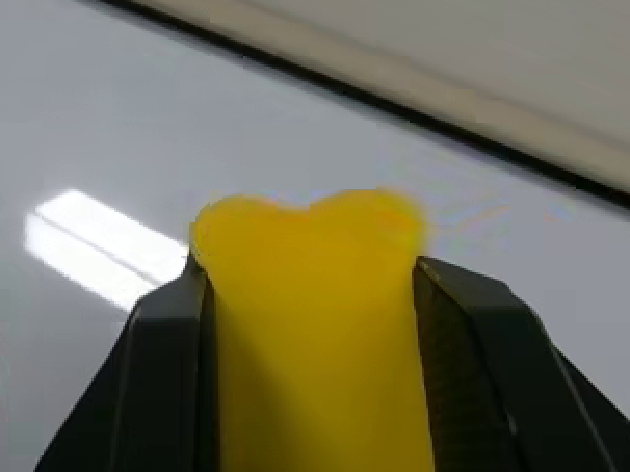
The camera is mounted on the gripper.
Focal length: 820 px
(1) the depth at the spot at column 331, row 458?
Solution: 3.7 in.
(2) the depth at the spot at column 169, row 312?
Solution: 3.4 in.
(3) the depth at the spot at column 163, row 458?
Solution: 2.5 in.
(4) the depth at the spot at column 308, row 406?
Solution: 3.7 in.
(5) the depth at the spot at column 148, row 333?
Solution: 3.2 in.
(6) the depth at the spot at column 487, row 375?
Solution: 2.9 in.
